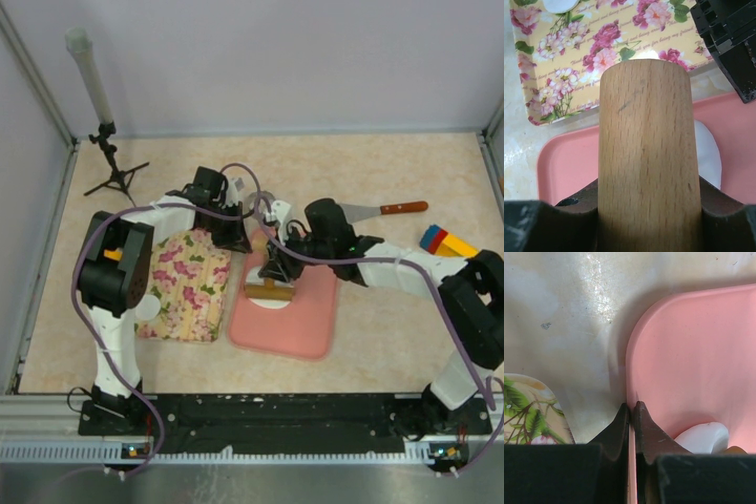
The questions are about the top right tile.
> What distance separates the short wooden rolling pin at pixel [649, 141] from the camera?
7.0 cm.
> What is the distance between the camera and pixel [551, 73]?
29.8 cm.
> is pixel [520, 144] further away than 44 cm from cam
No.
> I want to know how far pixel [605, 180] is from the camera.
7.5 cm.
